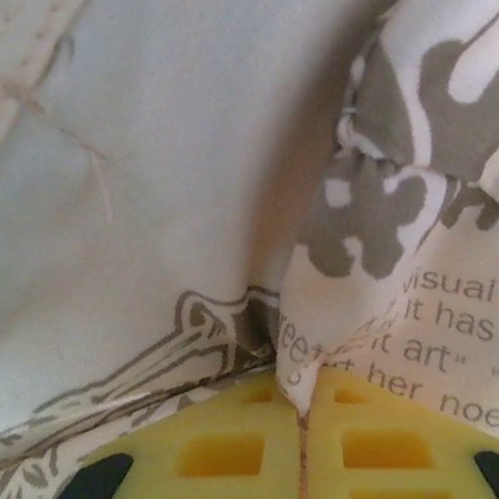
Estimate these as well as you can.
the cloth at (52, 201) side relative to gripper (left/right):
left
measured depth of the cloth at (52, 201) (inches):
2.7
